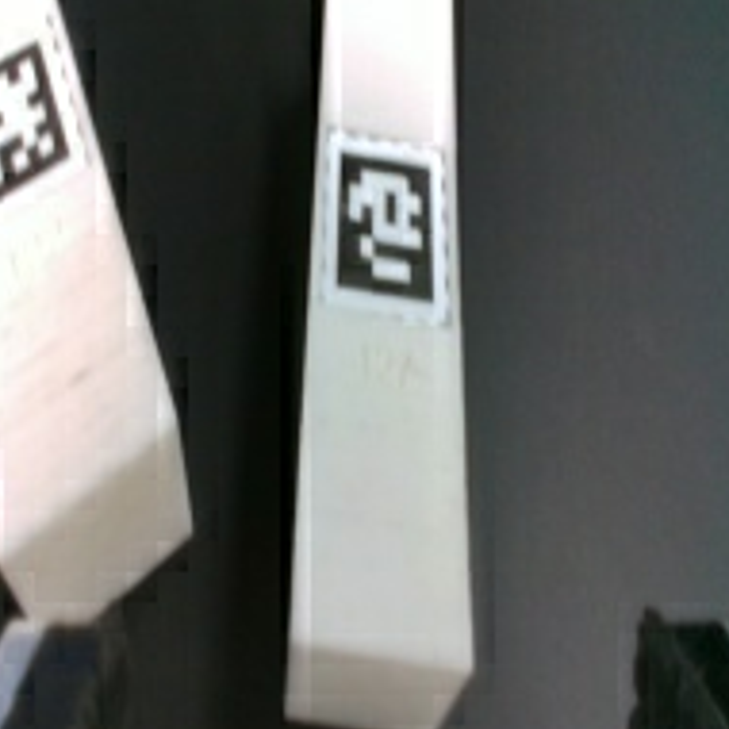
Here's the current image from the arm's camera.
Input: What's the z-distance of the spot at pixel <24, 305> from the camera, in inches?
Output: 4.3 inches
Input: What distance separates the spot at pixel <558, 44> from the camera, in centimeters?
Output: 19.3 centimeters
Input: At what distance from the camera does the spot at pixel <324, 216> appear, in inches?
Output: 4.9 inches
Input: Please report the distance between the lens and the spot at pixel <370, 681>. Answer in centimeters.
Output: 10.6 centimeters
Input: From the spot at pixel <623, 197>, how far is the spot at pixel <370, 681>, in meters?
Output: 0.118 meters
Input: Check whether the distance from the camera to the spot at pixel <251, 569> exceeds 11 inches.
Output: No
